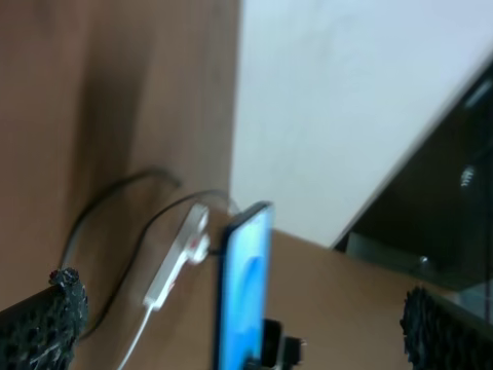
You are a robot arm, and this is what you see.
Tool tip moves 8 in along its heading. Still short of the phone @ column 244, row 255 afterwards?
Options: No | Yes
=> No
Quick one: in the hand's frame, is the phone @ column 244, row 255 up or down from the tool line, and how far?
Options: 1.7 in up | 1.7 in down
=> 1.7 in down
